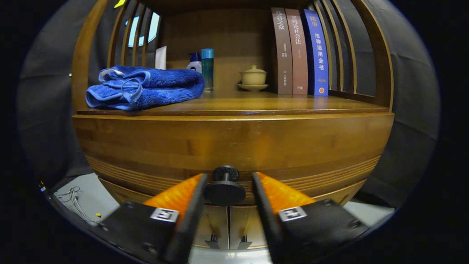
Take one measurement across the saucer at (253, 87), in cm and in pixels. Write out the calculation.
Physical size ≈ 6.7 cm
Opposite edges: (240, 87), (264, 88)
Size in pixels = sqrt((264 - 240)^2 + (88 - 87)^2) = 24 px
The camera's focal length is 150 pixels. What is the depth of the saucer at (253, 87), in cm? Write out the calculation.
Distance from the camera = focal length * physical size / size in pixels = 150 * 6.7 / 24 = 41.9 cm
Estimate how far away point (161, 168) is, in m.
0.146
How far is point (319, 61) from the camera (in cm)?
27.1
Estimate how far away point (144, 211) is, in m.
0.057
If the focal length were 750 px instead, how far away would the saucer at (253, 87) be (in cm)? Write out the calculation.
Distance from the camera = focal length * physical size / size in pixels = 750 * 6.7 / 24 = 209.4 cm
